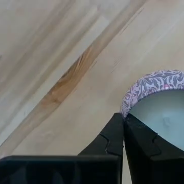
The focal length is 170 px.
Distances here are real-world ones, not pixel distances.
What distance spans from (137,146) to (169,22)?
127 mm

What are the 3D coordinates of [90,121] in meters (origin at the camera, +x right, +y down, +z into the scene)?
(-0.001, 0.029, 0.164)

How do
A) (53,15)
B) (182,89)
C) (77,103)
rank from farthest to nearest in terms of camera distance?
1. (77,103)
2. (53,15)
3. (182,89)

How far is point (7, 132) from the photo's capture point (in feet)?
0.508

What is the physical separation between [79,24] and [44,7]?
2.8cm

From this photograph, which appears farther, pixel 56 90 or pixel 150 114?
pixel 56 90

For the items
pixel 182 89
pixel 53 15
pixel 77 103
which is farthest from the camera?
pixel 77 103

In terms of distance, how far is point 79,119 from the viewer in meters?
0.161

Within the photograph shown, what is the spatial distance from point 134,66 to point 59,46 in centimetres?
6.9

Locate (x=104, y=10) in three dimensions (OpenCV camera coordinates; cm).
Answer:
(1.0, -6.6, 13.4)

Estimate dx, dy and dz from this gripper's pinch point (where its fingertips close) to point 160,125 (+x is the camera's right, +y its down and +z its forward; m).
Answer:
(0.027, 0.003, 0.001)

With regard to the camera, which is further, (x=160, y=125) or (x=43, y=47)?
(x=43, y=47)

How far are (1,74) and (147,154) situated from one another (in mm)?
128

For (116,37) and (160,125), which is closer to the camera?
(160,125)

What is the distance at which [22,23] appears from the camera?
0.130m

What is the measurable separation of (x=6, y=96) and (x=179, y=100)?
135mm

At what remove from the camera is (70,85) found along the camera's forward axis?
5.91 inches

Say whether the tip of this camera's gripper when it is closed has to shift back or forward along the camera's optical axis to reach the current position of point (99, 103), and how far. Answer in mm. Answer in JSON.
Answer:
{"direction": "forward", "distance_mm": 51}

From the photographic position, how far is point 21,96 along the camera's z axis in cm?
14.7

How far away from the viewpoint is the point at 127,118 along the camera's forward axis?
0.093m

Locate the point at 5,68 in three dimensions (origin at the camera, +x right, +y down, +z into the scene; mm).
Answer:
(-68, -19, 138)

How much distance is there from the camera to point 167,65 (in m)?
0.157

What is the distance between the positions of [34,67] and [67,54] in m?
0.029

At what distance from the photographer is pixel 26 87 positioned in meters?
0.145

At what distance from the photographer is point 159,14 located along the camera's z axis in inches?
5.55

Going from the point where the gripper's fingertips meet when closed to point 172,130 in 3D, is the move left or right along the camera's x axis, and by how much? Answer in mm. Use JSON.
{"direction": "right", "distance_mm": 36}

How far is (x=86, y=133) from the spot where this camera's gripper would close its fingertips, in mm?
67
